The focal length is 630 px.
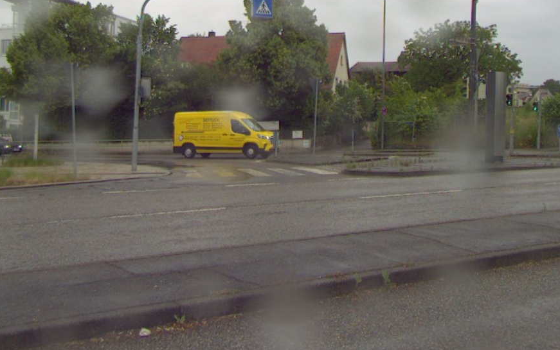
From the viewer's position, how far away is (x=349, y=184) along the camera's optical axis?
13.8 metres

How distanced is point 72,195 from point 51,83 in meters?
16.9

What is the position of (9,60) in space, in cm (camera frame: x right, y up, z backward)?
(-1143, 459, -2549)

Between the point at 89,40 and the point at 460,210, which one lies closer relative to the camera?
the point at 460,210

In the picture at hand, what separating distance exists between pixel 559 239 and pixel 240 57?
35668mm

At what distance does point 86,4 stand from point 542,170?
41382 mm

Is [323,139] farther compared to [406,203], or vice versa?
[323,139]

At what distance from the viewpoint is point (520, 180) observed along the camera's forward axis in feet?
49.7

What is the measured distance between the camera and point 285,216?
361 inches

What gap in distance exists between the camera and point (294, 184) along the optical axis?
13.3 m

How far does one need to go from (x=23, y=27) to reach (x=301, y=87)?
884 inches

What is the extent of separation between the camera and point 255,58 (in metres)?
42.0

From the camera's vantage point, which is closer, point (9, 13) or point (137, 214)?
point (137, 214)

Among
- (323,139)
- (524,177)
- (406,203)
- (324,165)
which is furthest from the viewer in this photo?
(323,139)

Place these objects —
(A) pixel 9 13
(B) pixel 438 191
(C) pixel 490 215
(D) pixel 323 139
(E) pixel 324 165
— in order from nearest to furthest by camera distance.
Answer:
(C) pixel 490 215, (B) pixel 438 191, (E) pixel 324 165, (D) pixel 323 139, (A) pixel 9 13

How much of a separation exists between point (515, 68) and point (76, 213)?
8060 centimetres

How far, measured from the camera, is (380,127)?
43623mm

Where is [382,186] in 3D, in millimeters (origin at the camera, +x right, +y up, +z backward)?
(2081, -199, -13502)

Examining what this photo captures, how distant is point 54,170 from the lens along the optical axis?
15.2 metres

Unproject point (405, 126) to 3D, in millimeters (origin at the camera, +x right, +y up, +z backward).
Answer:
(8349, 3218, -43602)

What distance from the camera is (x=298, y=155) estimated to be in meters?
25.6

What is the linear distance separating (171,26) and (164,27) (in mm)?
1860

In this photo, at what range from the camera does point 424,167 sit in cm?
1820
